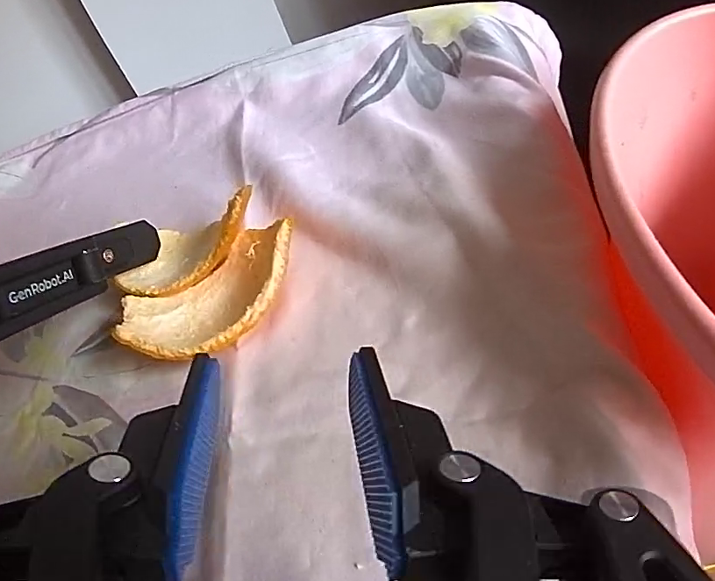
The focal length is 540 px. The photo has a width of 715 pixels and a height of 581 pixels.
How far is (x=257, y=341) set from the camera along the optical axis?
0.198 meters

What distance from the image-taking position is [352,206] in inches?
8.77

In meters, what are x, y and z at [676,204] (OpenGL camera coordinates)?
(0.175, 0.041, -0.254)

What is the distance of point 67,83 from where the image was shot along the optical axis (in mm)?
805

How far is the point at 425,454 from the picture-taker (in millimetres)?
92

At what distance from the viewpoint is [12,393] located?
0.213m

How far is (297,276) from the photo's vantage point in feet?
0.699

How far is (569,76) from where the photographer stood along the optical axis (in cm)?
59.1

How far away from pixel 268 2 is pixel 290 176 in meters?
0.690

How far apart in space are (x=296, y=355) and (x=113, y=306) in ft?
0.328

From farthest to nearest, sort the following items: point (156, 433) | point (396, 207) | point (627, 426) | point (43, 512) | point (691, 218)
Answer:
point (691, 218)
point (396, 207)
point (627, 426)
point (156, 433)
point (43, 512)

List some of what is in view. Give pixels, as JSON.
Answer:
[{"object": "bin", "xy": [675, 263]}]

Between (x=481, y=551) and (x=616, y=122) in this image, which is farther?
(x=616, y=122)

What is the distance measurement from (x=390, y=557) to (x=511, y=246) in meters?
0.122

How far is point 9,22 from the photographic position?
0.679 metres

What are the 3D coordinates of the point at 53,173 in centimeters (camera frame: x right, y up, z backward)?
(-20.3, 7.6, -31.5)

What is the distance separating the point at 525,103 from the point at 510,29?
0.212ft

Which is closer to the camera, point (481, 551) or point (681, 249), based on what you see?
point (481, 551)
